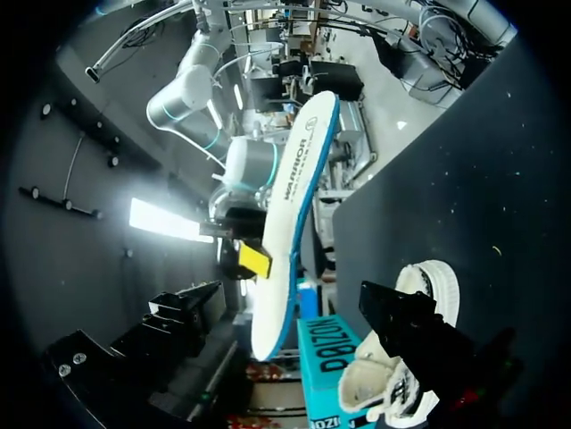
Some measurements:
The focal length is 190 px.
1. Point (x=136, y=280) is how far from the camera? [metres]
1.929 m, roughly.
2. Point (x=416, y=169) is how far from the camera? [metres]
0.214 m, roughly.
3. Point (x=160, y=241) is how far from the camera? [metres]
2.596 m, roughly.
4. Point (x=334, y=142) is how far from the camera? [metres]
2.146 m, roughly.
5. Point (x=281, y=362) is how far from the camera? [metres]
2.894 m, roughly.
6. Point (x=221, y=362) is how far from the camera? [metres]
3.348 m, roughly.
